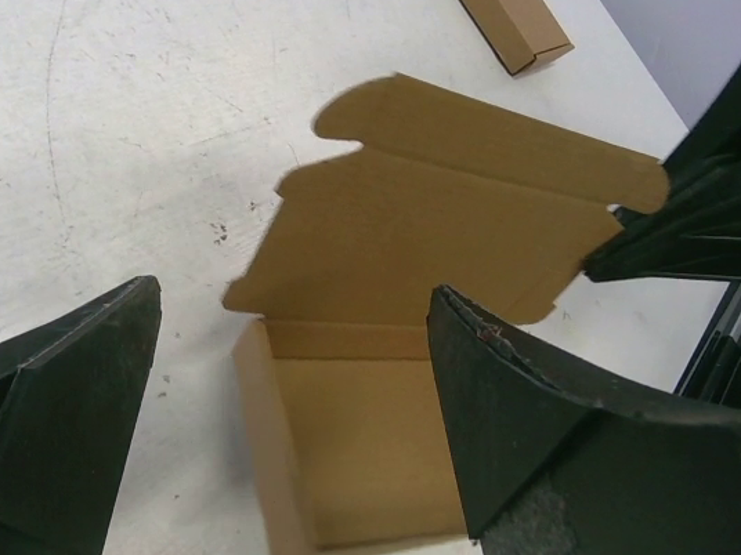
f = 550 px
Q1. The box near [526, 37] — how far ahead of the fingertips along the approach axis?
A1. Approx. 339 mm.

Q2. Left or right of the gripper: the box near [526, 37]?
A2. Right, I think.

